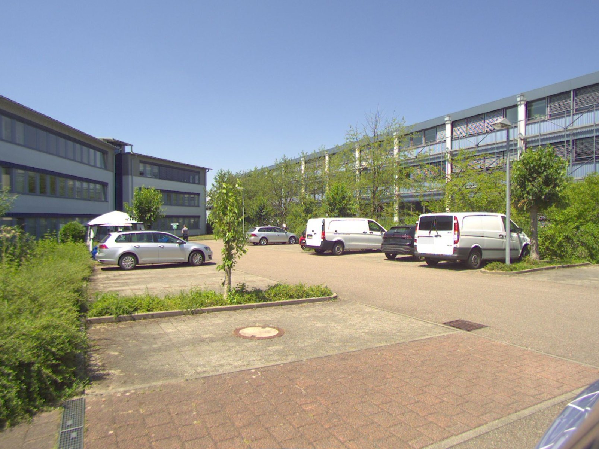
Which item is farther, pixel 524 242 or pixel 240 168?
pixel 240 168

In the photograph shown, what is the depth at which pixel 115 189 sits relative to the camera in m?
42.1

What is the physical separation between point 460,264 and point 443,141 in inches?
858

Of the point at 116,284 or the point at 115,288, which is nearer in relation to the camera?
the point at 115,288

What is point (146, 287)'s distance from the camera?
9366 mm

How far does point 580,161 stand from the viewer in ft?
79.6

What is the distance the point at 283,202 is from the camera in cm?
4646

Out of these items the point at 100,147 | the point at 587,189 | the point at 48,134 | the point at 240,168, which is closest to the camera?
the point at 587,189

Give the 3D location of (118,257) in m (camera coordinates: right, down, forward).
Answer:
(-6.78, 1.19, 13.62)

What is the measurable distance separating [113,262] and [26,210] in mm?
17127

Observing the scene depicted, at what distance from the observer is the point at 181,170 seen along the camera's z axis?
167 feet

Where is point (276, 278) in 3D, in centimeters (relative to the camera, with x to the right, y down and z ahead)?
(-69, 156, 1109)

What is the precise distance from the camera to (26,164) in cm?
2523

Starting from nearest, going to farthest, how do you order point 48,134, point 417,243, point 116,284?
point 116,284, point 417,243, point 48,134

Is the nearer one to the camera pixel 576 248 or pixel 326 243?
pixel 576 248

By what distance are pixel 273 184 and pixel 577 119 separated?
25404 mm

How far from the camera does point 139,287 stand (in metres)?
9.27

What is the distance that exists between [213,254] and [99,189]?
22581 millimetres

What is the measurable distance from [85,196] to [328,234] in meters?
26.7

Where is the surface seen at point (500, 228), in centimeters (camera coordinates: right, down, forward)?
(704, 12, 1343)

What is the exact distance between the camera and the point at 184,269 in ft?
44.3

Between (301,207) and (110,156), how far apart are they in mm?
21543

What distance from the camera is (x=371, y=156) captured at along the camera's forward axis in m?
27.5
